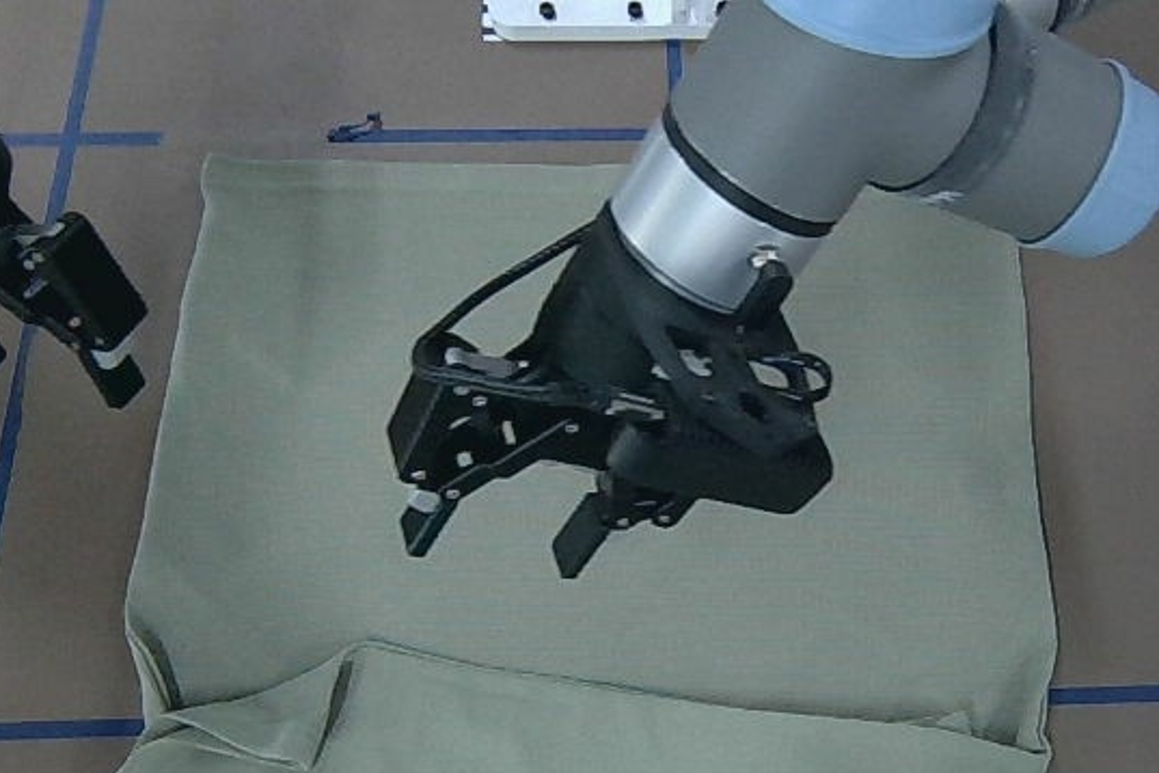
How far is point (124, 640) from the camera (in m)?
0.83
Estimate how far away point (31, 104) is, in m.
0.98
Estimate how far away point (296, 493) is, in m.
0.88
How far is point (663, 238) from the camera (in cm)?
53.1
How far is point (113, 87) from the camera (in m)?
1.00
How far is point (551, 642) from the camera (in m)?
0.84
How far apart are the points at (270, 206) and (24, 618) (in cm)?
29.9
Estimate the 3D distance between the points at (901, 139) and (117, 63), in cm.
72.1
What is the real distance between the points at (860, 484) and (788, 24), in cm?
43.1
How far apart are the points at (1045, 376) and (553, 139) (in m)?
0.36
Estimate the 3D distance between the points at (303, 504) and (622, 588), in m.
0.20
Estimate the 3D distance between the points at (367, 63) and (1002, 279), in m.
0.46
